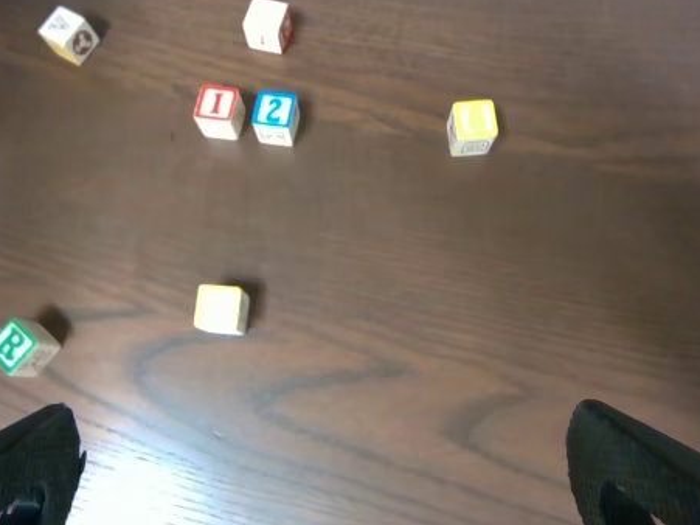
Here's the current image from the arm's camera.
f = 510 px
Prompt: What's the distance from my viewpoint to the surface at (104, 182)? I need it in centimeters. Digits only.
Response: 40.1

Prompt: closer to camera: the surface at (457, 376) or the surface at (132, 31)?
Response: surface at (457, 376)

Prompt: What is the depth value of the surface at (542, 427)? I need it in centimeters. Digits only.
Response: 35.0

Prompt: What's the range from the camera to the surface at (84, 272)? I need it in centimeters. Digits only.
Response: 38.1

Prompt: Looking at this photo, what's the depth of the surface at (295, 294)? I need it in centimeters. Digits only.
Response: 37.5

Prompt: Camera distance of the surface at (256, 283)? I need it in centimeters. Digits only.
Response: 37.8

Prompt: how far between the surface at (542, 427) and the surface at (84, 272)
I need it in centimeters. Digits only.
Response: 35.5

